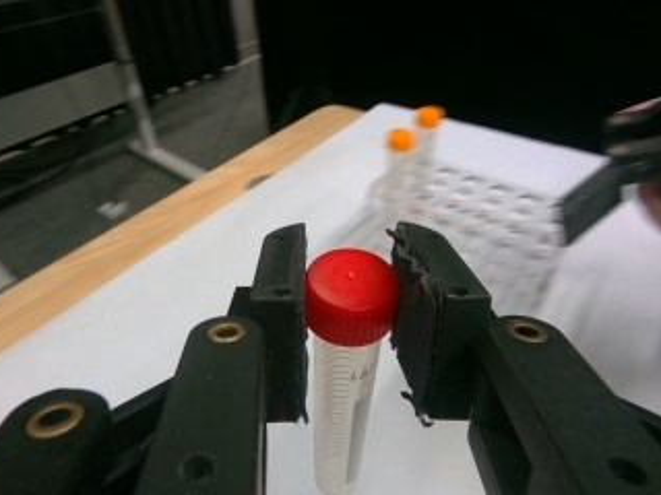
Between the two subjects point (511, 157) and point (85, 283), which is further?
point (511, 157)

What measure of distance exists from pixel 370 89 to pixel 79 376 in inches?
49.18

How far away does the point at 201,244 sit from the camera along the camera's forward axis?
0.435 metres

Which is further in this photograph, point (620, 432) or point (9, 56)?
point (9, 56)

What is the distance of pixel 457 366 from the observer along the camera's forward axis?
77mm

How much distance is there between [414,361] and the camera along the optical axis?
0.278 feet

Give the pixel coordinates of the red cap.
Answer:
(350, 295)

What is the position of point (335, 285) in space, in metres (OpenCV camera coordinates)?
(0.001, 0.008, 0.091)

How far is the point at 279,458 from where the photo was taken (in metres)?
0.276

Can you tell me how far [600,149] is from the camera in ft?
3.113

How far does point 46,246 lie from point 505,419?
5.260 feet

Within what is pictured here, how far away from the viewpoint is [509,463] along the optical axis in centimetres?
6.7

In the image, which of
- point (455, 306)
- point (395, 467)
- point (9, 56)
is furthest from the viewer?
point (9, 56)

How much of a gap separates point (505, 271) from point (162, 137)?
1.879 metres

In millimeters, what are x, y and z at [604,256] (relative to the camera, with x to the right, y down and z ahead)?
(248, 8, 417)

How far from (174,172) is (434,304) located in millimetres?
1725

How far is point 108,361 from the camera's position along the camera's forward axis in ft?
1.080

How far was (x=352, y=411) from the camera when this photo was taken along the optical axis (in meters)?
0.120
